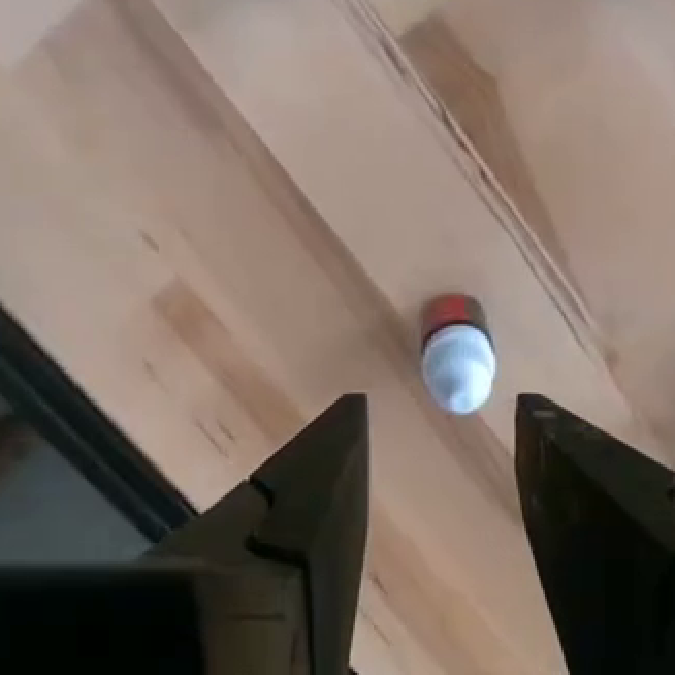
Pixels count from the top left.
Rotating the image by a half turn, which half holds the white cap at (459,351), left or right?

left

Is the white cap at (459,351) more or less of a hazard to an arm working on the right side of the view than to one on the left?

more

